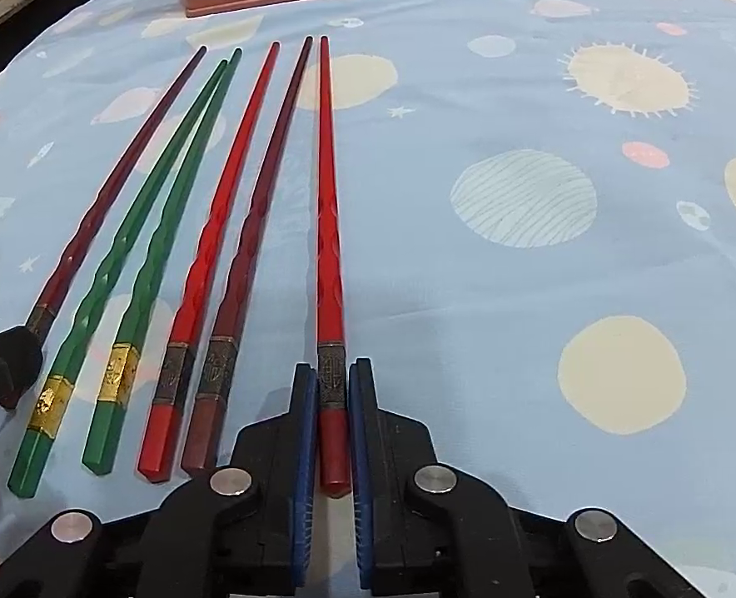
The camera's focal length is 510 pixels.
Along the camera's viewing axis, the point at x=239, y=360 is 0.143 m out.
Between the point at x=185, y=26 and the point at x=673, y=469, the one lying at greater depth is the point at x=185, y=26.
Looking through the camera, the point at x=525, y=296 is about 0.144 m away.
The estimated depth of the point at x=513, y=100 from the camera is 0.206 m.
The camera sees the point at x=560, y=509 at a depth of 0.106 m.
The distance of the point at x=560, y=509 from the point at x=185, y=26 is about 0.378 m.
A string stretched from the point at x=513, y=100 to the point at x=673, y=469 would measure 0.163 m.
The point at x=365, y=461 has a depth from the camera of 0.089 m.
